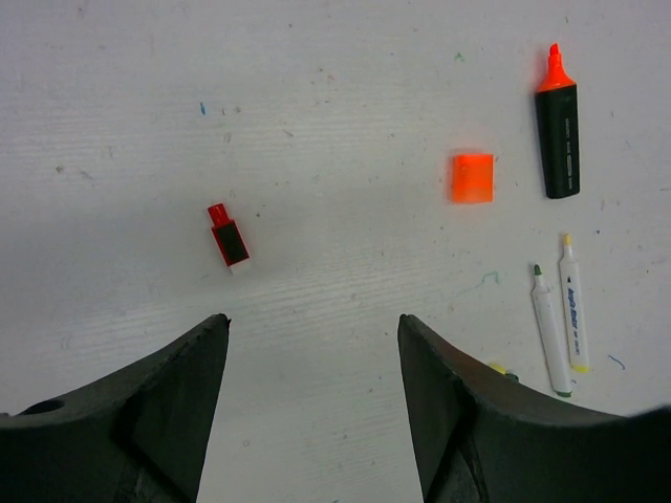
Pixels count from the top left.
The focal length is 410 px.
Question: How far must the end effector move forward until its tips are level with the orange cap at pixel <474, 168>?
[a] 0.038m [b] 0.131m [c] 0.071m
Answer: [b] 0.131m

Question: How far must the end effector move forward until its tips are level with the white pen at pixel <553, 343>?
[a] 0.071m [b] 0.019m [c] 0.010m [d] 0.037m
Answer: [a] 0.071m

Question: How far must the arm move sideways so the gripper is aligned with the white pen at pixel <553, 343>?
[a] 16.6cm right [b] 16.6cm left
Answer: [a] 16.6cm right

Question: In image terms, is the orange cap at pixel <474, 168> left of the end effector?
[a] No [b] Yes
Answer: [a] No

